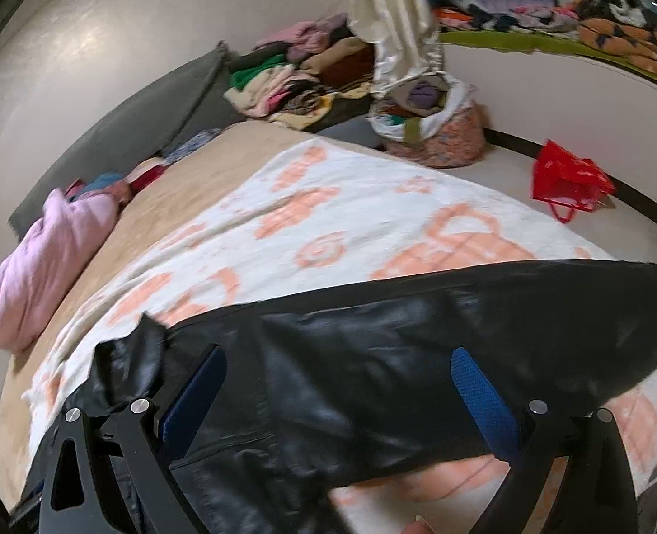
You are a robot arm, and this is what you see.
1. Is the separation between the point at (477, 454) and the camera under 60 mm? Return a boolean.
False
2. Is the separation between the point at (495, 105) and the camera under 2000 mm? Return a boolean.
True
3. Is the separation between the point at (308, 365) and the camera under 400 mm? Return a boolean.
True
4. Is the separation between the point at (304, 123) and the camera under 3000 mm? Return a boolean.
True
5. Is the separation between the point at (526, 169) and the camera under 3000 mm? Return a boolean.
True
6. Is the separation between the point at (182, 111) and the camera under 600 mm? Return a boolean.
False
